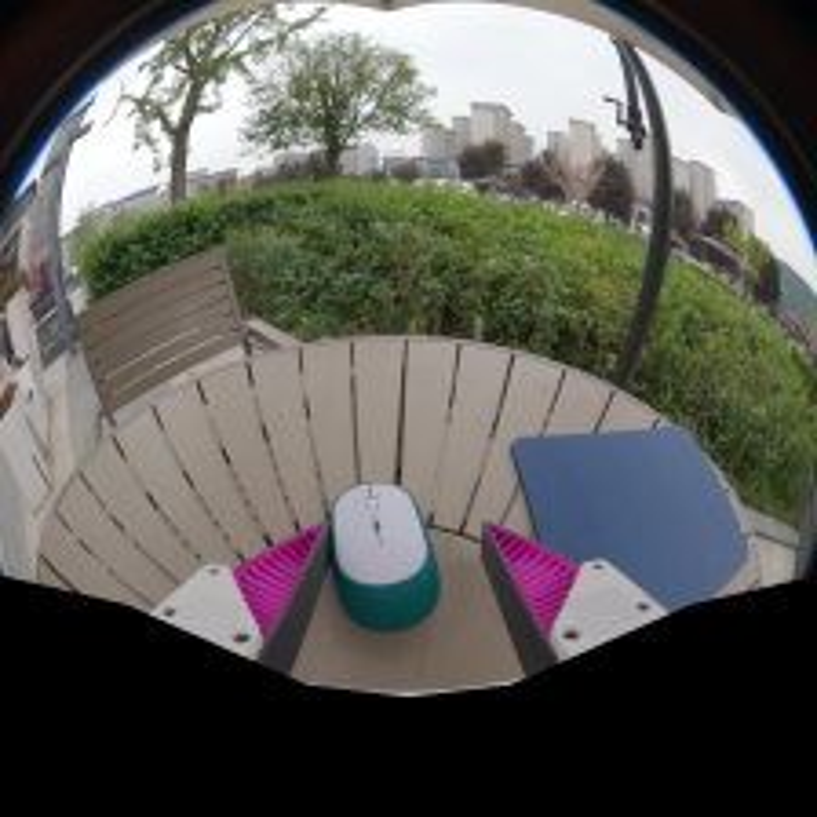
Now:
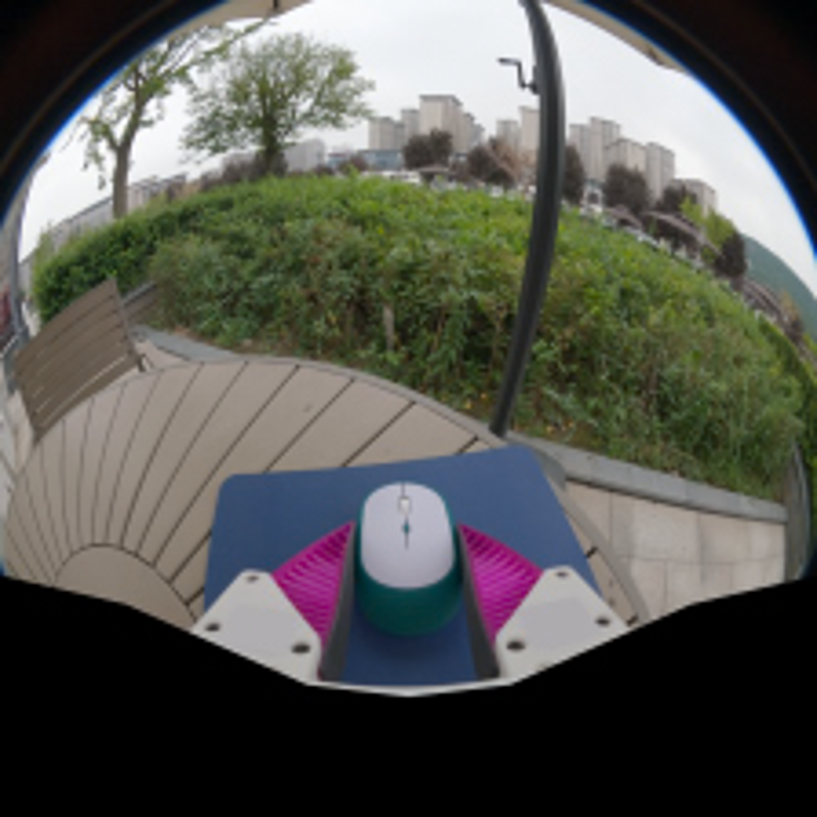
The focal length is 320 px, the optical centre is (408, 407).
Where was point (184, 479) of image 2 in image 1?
[459, 443]
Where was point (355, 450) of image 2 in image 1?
[596, 423]
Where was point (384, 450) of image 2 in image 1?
[613, 425]
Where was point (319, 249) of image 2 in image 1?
[409, 253]
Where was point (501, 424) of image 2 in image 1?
hidden
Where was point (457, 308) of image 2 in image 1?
[548, 322]
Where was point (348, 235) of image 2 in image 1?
[437, 242]
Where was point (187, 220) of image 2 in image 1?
[256, 212]
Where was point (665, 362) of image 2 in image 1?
[717, 387]
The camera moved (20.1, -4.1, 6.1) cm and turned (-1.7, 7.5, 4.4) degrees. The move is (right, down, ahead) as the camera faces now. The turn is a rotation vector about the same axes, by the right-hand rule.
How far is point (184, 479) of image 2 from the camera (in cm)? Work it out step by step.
Match in image 1: (459, 443)
Lens distortion: too large to triangulate
Estimated depth ≈ 21.6 cm
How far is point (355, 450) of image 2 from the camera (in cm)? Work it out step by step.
Match in image 1: (596, 423)
Lens distortion: too large to triangulate
Estimated depth ≈ 25.8 cm
